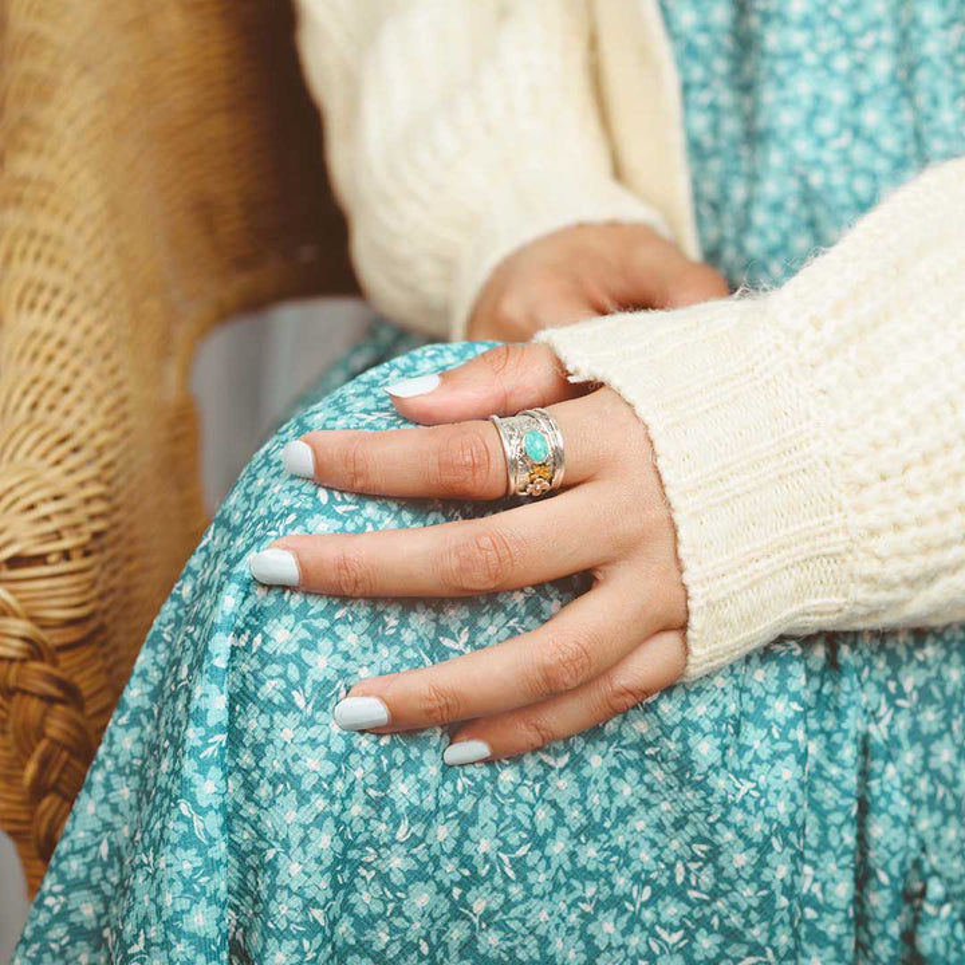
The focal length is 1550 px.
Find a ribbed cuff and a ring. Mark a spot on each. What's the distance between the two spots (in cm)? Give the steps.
Ribbed cuff: at (729, 465), depth ≈ 35.4 cm
Ring: at (531, 452), depth ≈ 35.4 cm
Offset in the image plane ≈ 4.6 cm
Depth offset = 35.4 - 35.4 = 0.0 cm
Total distance = sqrt(offset in the image plane^2 + depth offset^2) = sqrt(4.6^2 + 0.0^2) = 4.6 cm
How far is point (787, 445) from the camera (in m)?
0.358
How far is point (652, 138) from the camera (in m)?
0.482
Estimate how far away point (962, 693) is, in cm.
39.5
